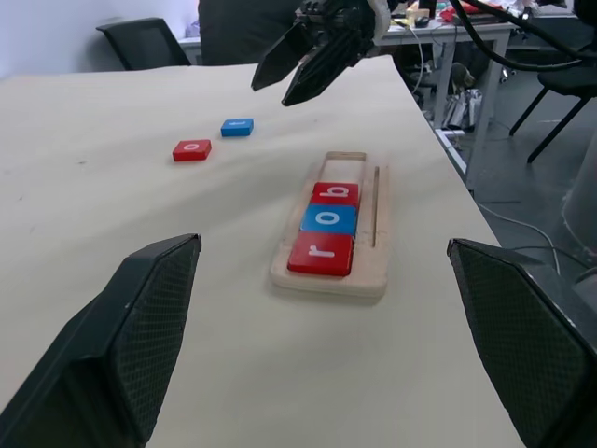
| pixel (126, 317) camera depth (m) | 0.06 |
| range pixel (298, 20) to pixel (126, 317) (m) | 0.30 |
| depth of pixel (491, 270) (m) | 0.08 |
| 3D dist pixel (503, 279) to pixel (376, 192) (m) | 0.18 |
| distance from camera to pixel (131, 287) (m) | 0.07 |
